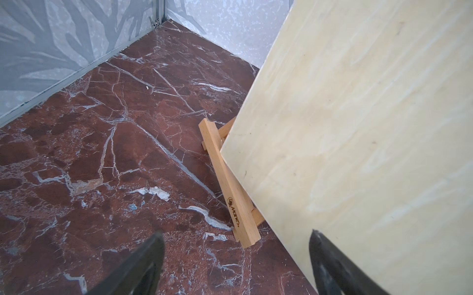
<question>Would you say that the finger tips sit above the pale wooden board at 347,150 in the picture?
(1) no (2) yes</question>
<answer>(1)</answer>
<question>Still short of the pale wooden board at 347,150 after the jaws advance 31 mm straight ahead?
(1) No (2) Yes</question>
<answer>(2)</answer>
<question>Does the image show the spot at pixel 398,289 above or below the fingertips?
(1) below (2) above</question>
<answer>(1)</answer>
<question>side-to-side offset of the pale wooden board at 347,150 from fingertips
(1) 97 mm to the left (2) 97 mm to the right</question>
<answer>(2)</answer>
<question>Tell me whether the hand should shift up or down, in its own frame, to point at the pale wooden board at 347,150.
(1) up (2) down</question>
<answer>(1)</answer>
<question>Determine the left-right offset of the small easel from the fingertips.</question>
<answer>16 mm to the right</answer>
